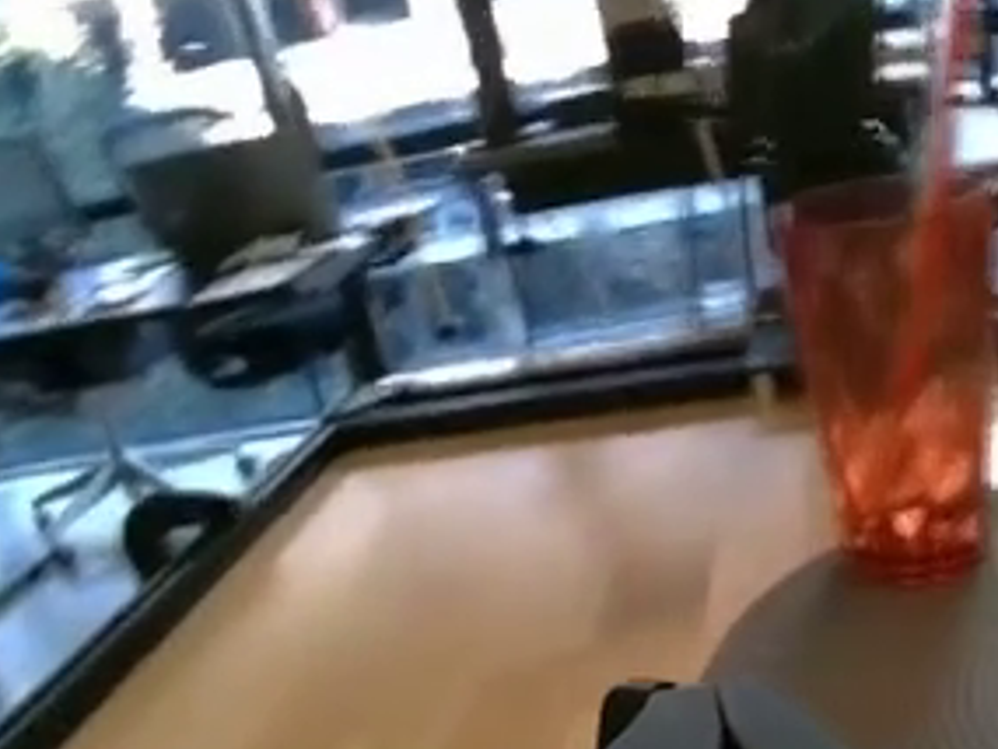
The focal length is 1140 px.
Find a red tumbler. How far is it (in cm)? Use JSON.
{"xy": [891, 313], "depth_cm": 43.3}
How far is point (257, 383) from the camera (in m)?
2.690
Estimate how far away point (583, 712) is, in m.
0.442
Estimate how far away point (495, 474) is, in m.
0.703
